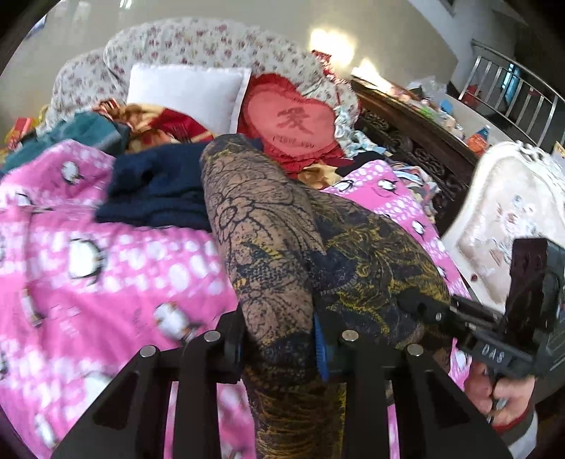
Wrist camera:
Between the dark navy garment at [159, 187] and the red heart cushion at [293, 124], what's the distance? Reply in plain English. -> Between the dark navy garment at [159, 187] and the red heart cushion at [293, 124], the distance is 535 millimeters.
Distance of the spot at [388, 122] from camera < 380 millimeters? -> no
Given the white pillow at [184, 95] and the dark navy garment at [159, 187], return the one farther from the camera. Reply in plain English. -> Measured from the camera, the farther of the white pillow at [184, 95] and the dark navy garment at [159, 187] is the white pillow.
What distance is the carved dark headboard at [417, 134] from the camera at? Reply in plain English. -> The depth of the carved dark headboard at [417, 134] is 763 millimeters.
Verify: the red heart cushion at [293, 124] has smaller depth from the camera than the spot at [373, 91]. -> yes
Depth to the spot at [254, 313], please. Reply in plain English. -> The spot at [254, 313] appears at a camera distance of 95 millimeters.
At what distance from the camera does the spot at [187, 237] appear? Reply in plain English. -> From where the picture was taken, the spot at [187, 237] is about 221 millimeters away.
Could you estimate how far the spot at [119, 344] is from the camera? Reply in plain English. -> In camera coordinates, the spot at [119, 344] has a depth of 145 millimeters.
